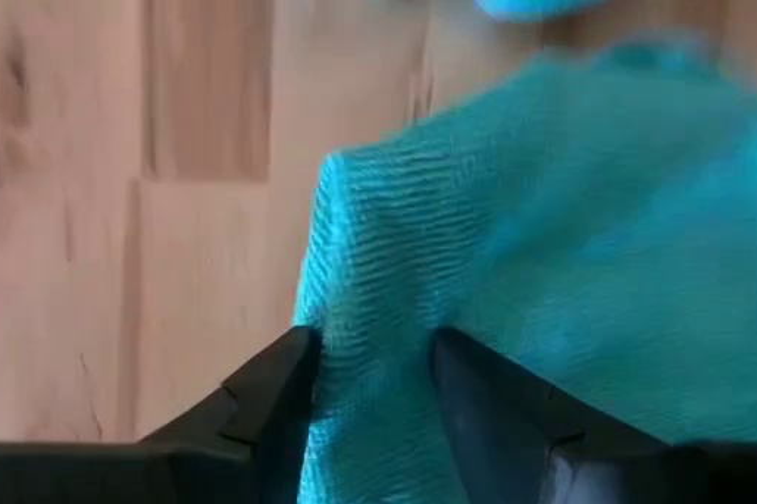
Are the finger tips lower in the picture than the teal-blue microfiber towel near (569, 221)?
Yes.
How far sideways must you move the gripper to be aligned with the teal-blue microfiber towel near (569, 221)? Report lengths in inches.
For the teal-blue microfiber towel near (569, 221): 2.0 in right.
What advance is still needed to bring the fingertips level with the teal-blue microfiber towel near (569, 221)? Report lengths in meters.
Roughly 0.026 m ahead of the tips.
